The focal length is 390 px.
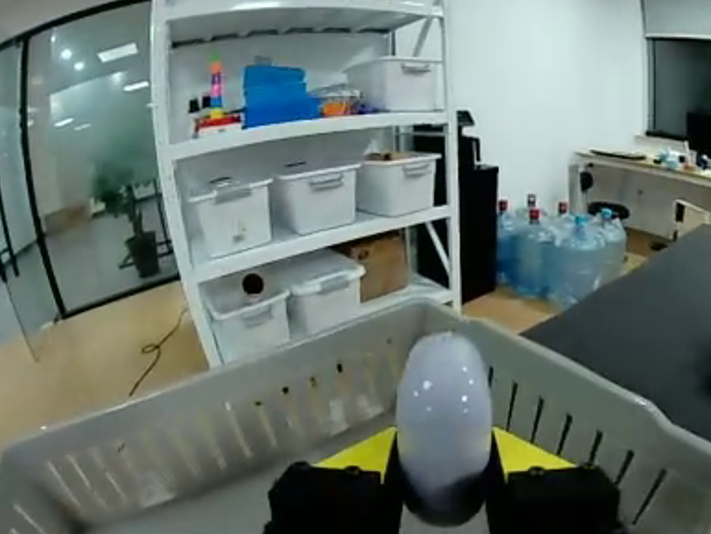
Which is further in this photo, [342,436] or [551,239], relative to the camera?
[551,239]

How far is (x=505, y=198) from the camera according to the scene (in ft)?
7.703

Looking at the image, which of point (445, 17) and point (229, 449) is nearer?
point (229, 449)

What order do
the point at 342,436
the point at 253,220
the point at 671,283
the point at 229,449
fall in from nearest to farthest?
the point at 229,449
the point at 342,436
the point at 671,283
the point at 253,220

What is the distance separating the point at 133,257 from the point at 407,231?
6.900 ft

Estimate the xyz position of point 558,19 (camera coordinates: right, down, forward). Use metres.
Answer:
(1.344, -1.846, 2.121)

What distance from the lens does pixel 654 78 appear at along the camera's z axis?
7.613 ft

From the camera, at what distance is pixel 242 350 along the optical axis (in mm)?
1459

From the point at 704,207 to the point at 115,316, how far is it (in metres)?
4.352

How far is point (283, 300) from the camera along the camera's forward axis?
145.0cm

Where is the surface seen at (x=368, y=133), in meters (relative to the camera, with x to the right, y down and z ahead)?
(0.046, -0.680, 1.921)

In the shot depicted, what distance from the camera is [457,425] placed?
0.281 feet

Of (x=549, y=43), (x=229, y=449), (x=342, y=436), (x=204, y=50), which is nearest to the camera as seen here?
(x=229, y=449)

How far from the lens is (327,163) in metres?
1.873

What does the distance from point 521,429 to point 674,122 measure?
3.505m

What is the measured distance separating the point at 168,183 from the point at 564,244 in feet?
5.620

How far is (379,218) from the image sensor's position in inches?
60.24

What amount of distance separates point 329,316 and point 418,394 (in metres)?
1.490

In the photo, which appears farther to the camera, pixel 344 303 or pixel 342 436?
pixel 344 303

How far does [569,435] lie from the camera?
0.170 metres

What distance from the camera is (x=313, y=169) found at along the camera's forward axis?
5.890ft

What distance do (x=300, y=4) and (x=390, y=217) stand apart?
0.908 m

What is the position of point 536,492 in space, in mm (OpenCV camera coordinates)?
(36, 49, 66)
